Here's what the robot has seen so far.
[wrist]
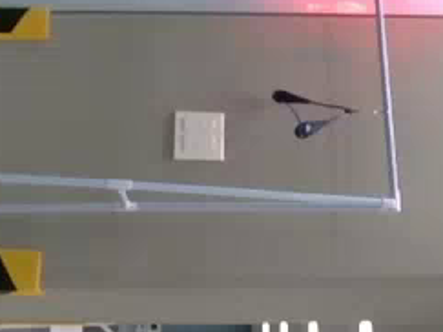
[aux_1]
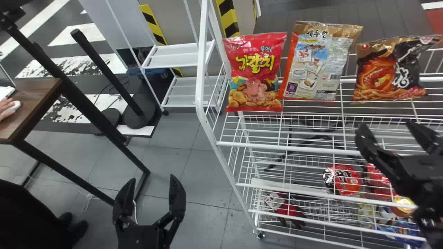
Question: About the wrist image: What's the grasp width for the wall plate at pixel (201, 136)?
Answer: 0.12 meters

